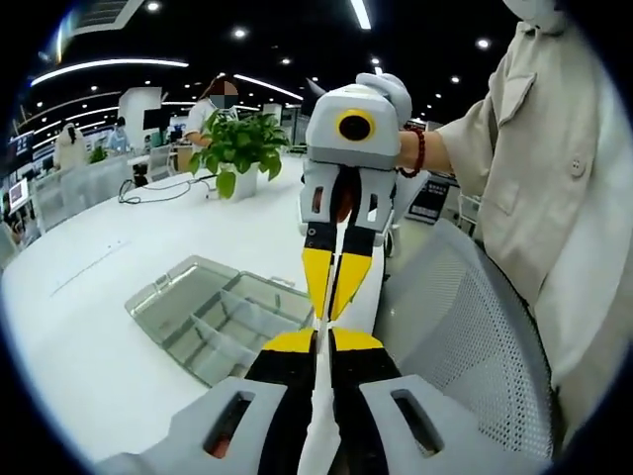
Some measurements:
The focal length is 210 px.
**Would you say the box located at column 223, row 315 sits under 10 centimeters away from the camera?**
No.

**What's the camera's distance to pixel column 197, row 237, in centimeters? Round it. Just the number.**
43

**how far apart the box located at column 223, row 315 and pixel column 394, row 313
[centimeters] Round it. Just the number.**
25

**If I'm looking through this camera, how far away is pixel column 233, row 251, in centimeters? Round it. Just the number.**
40

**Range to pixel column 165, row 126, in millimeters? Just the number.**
2631

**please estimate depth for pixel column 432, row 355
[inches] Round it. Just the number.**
7

